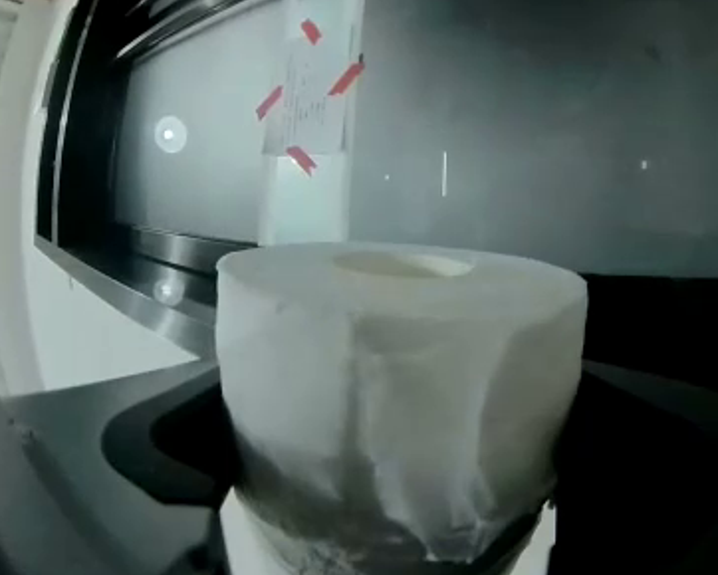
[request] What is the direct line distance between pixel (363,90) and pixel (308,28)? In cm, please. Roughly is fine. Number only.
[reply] 25
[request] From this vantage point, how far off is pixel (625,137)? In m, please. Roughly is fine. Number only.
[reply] 0.33
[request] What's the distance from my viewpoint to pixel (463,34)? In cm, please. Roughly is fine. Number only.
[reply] 40
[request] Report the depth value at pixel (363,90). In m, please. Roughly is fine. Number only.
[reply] 0.52
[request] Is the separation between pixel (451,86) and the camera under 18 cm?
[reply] No.
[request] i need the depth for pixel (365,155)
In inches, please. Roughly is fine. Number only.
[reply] 21
